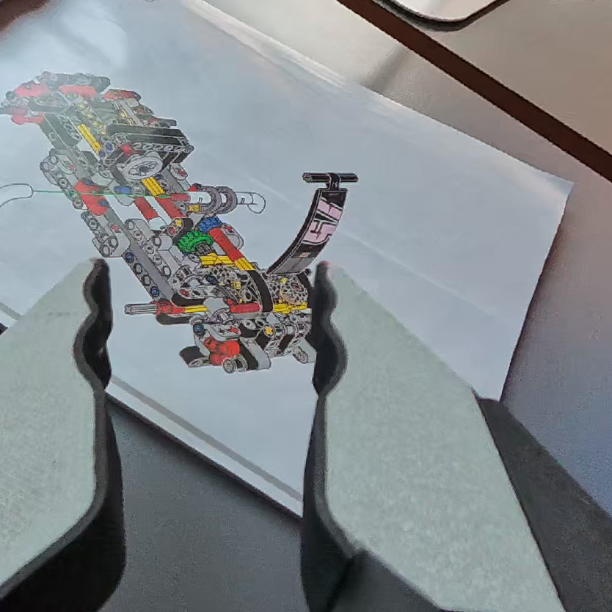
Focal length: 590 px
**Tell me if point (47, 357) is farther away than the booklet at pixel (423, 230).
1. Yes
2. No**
2

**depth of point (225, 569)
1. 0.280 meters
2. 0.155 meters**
2

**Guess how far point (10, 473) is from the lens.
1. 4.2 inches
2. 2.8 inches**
2

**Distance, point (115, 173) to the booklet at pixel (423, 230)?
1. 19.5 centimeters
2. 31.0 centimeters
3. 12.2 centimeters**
3

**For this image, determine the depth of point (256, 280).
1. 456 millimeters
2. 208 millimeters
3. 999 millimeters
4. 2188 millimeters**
2

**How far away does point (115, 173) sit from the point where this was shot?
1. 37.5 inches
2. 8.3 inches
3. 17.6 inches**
2

